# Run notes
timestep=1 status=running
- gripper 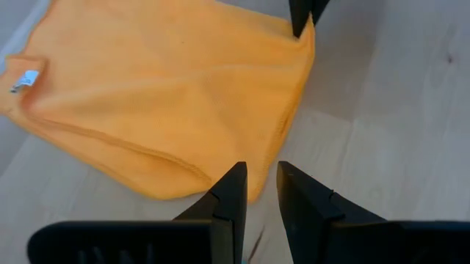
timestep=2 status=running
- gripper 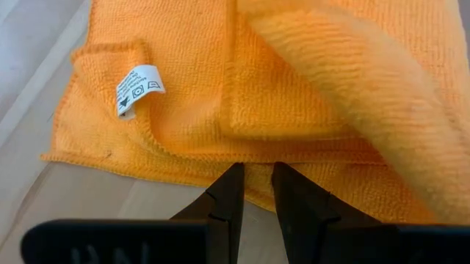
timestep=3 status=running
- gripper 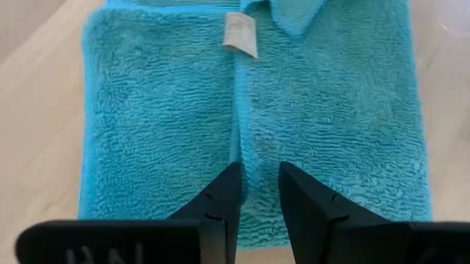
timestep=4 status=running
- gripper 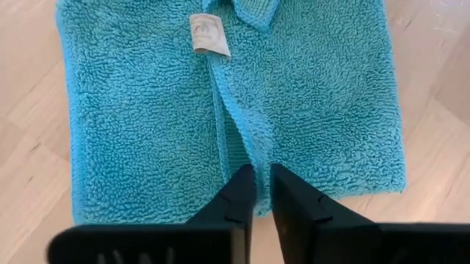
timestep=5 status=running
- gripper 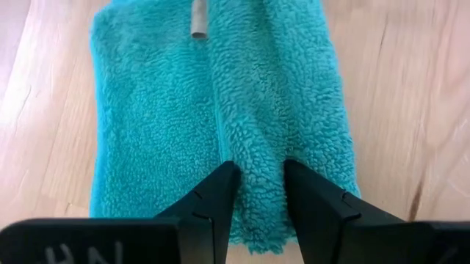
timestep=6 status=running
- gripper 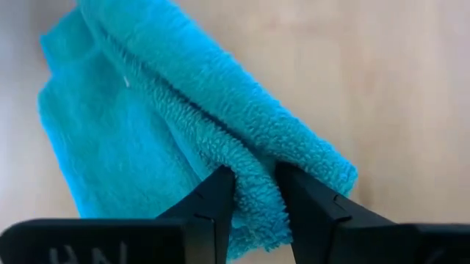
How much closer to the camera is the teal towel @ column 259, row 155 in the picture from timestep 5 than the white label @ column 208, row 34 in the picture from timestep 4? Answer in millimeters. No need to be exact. 30 millimeters
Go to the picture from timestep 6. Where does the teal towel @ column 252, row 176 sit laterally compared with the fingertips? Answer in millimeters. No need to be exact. left: 4 millimeters
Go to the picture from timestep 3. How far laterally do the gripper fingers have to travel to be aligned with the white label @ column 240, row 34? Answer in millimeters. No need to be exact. left: 8 millimeters
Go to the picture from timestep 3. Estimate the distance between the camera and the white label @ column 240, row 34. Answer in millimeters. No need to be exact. 127 millimeters
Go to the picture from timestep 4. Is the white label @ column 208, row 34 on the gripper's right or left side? left
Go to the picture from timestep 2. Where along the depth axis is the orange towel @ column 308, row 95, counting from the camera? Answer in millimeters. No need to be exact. 95 millimeters
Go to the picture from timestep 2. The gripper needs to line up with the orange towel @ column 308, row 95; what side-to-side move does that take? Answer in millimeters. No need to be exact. right: 19 millimeters
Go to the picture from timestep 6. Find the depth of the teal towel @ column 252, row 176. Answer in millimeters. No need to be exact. 95 millimeters
